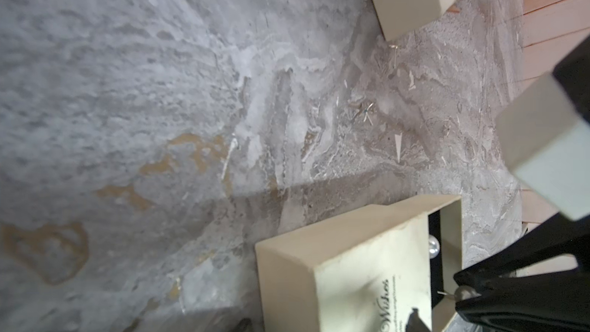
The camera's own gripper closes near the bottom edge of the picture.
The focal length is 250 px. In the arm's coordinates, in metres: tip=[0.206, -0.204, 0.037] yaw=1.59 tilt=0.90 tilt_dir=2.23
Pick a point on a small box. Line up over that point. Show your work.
Small box: pixel (344, 271)
Spot straight below the gripper: (329, 326)
Error right in the picture ~ -0.007 m, ignoring height (the point only appears right of the landing spot because of the viewpoint)
Error up in the picture ~ 0.024 m
Picture right, in the arm's axes = (cos(yaw), sin(yaw)) = (cos(1.59), sin(1.59)) = (-0.019, 1.000)
Picture up, in the arm's axes = (-sin(yaw), cos(yaw)) = (-1.000, -0.019)
Move = error right * picture right + error up * picture up = -0.007 * (-0.019, 1.000) + 0.024 * (-1.000, -0.019) = (-0.024, -0.007) m
Target = tip + move = (0.206, -0.204) + (-0.024, -0.007) = (0.182, -0.211) m
Length of the move = sqrt((-0.024)**2 + (-0.007)**2) = 0.025 m
Lined up before moving (within 0.02 m)? 0.025 >= 0.02, so no
